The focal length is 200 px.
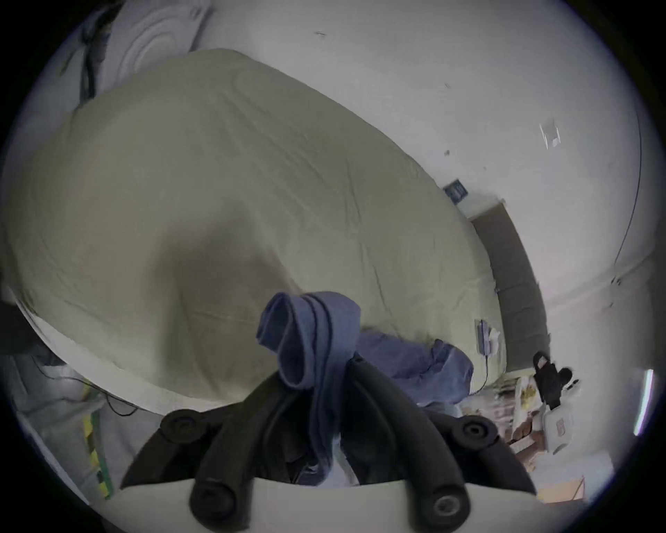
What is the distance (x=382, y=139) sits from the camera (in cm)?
79.7

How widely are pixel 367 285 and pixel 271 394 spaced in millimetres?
313

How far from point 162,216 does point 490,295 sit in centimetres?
127.6

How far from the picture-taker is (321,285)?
308 mm

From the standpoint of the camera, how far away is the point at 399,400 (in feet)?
0.20

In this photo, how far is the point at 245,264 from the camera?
0.25m

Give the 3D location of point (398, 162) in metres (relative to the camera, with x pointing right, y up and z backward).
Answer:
(0.292, 0.471, -0.769)

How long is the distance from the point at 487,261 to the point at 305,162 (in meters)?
1.21

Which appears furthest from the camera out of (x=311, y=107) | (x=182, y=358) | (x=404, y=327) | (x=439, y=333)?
(x=311, y=107)

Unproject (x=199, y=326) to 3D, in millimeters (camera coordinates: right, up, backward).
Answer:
(-157, -69, -189)

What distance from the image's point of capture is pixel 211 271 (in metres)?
0.22

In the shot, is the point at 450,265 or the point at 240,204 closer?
the point at 240,204

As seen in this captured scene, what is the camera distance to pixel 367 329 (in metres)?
0.33

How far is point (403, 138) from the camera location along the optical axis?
3.031ft

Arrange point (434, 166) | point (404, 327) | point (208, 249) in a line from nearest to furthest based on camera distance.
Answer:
point (208, 249)
point (404, 327)
point (434, 166)

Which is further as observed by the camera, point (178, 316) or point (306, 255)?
point (306, 255)

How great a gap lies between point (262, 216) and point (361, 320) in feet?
0.78

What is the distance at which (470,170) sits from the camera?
0.99 m

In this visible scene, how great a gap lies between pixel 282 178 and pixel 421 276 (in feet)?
1.36

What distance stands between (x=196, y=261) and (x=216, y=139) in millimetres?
255

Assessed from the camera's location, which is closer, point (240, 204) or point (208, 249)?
point (208, 249)

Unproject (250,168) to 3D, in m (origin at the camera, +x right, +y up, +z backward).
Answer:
(-0.149, 0.179, -0.306)

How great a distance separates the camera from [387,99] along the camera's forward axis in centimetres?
73.9
